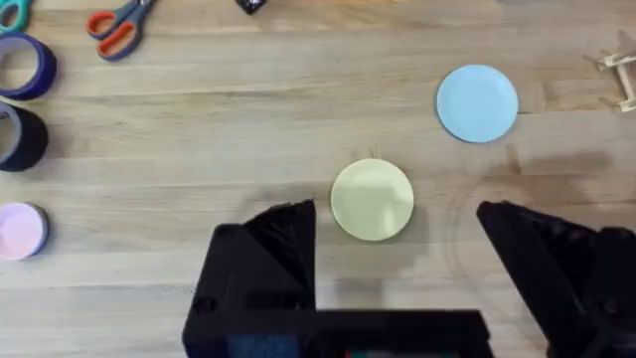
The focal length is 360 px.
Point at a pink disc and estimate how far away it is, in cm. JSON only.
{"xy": [20, 231], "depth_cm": 50.6}
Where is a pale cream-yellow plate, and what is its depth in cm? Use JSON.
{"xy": [373, 200], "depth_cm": 51.4}
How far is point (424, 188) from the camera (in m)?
0.515
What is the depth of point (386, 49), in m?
0.537
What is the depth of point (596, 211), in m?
0.509
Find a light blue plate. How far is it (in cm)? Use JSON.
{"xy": [477, 102], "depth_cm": 52.1}
